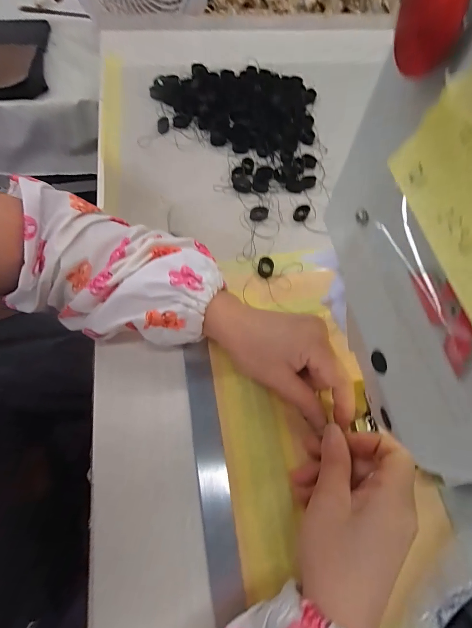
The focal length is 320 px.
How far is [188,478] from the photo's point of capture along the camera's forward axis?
0.823ft

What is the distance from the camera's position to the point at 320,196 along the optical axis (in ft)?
1.216

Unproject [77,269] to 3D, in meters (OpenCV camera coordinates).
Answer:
(-0.127, -0.036, 0.254)

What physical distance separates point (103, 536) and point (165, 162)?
375 mm

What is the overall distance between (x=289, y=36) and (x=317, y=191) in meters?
0.376

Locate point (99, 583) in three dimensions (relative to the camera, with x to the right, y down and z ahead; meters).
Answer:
(-0.091, 0.180, 0.215)

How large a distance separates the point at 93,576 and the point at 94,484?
0.183ft

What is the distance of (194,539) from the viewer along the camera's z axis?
23.3cm

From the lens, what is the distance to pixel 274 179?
380mm

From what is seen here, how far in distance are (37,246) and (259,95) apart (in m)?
0.357

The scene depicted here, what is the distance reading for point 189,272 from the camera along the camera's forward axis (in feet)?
0.804

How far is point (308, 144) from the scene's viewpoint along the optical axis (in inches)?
16.48

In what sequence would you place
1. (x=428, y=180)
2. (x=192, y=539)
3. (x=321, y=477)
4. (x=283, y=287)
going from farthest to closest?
(x=283, y=287)
(x=192, y=539)
(x=321, y=477)
(x=428, y=180)

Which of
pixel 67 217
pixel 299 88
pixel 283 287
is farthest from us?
pixel 299 88

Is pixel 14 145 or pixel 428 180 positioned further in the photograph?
pixel 14 145

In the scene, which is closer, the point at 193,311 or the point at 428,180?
the point at 428,180

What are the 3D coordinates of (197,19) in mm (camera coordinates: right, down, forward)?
(-64, -486, 519)

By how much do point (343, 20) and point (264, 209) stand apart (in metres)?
0.472

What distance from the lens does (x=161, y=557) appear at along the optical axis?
227 mm

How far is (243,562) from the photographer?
215 mm

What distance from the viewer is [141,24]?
52.0 cm

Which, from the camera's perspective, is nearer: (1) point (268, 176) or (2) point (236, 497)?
(2) point (236, 497)

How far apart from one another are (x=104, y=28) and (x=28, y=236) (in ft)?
1.549
